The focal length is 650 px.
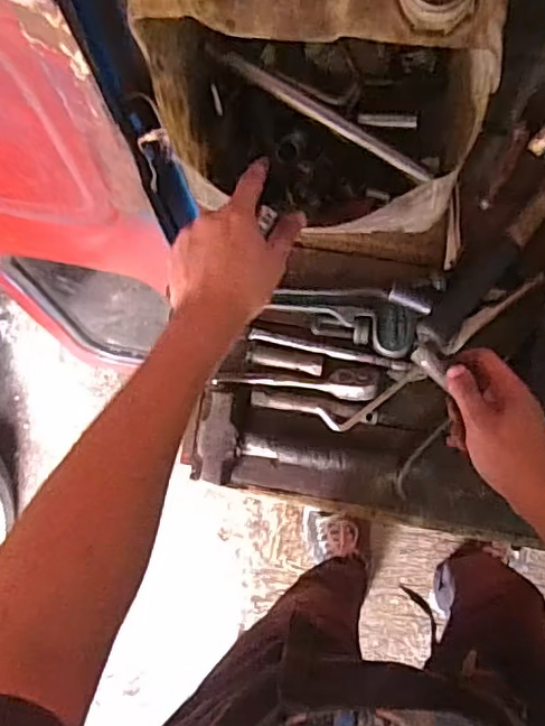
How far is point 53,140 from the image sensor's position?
2.156 ft

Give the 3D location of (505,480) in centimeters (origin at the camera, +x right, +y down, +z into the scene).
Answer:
(17.6, 8.8, 48.2)

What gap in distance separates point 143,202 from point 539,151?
439 mm

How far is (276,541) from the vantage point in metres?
1.411

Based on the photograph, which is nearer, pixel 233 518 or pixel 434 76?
pixel 434 76

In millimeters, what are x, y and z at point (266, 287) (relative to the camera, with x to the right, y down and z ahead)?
(-4, -60, 519)

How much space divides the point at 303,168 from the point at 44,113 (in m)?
0.272

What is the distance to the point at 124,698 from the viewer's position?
5.062ft

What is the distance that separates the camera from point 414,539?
4.499ft

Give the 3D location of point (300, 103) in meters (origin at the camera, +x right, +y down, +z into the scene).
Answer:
(0.031, -0.280, 0.714)

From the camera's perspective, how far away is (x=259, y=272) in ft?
1.677

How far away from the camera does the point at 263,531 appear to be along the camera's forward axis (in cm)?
141.7

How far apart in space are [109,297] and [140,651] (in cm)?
86.6

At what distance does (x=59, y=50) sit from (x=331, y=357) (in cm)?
40.2

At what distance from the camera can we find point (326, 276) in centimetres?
77.3

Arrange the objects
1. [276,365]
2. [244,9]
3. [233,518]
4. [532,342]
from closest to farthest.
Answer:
[244,9], [532,342], [276,365], [233,518]

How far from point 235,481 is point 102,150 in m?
0.386

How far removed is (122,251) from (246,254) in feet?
3.280

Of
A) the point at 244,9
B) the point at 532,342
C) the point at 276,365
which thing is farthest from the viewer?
the point at 276,365

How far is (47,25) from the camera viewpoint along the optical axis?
49.6 cm

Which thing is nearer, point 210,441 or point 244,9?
point 244,9

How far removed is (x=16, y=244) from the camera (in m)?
1.337

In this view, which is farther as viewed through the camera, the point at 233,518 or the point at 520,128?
the point at 233,518
